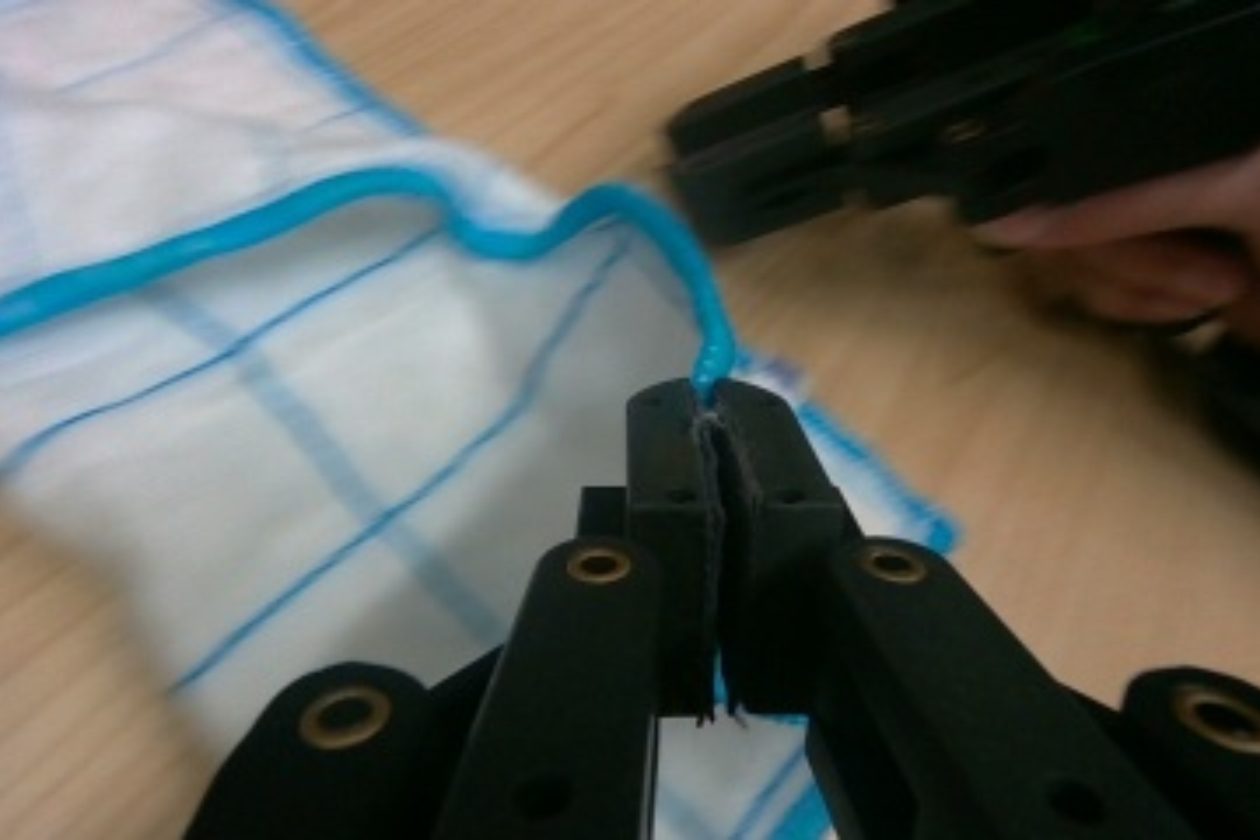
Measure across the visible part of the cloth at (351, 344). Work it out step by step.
True size ≈ 12.8 cm
Edges: (116, 583), (517, 178)
Apparent size = √((517 - 116)² + (583 - 178)²) = 570 px
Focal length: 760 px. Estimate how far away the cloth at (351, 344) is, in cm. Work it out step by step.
Depth = focal length × true size / apparent size = 760 × 12.8 / 570 = 17.1 cm
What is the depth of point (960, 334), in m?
0.214
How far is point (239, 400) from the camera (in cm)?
15.2
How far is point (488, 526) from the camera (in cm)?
15.3
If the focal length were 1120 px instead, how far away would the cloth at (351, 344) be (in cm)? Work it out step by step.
Depth = focal length × true size / apparent size = 1120 × 12.8 / 570 = 25.2 cm
